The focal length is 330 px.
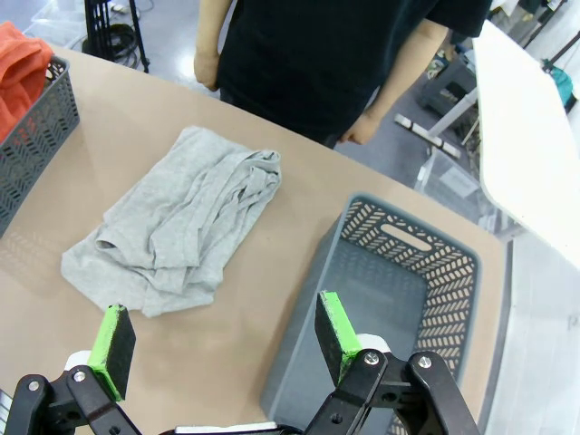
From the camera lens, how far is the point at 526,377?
1229 millimetres

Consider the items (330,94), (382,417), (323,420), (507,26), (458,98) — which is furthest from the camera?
(507,26)

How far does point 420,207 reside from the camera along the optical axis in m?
0.58

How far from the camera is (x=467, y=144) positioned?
2049 mm

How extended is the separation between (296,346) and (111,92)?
530 mm

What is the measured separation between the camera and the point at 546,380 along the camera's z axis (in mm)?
1102

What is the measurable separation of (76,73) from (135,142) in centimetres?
23.7

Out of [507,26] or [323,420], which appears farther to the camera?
[507,26]

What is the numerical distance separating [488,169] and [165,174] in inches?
28.33

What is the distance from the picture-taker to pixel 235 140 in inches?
21.03

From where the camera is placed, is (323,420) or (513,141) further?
(513,141)

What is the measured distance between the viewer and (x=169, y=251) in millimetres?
392

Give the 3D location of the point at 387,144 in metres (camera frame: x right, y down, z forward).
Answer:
(0.575, -0.476, 1.837)

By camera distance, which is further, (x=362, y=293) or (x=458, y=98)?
(x=458, y=98)

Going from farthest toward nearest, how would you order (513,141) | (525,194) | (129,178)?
(513,141), (525,194), (129,178)

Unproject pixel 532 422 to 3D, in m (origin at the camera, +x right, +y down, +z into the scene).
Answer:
(1.144, 0.925, 1.038)

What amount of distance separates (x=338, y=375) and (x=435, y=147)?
2091mm

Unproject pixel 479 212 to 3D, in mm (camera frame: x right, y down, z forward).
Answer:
(1183, -83, 1816)

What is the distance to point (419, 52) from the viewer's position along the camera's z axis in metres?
0.54

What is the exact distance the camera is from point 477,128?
6.718 ft

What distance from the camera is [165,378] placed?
1.249ft

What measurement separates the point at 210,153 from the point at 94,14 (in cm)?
137.9

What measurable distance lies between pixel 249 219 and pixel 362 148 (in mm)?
1449
